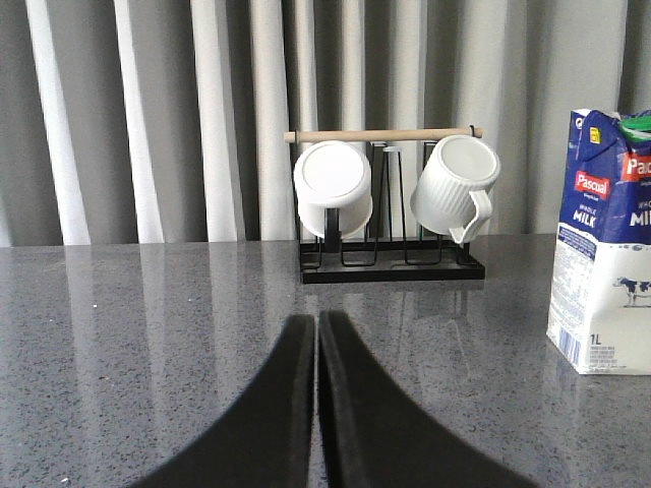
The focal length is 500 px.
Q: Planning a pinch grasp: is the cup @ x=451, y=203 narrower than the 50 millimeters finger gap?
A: no
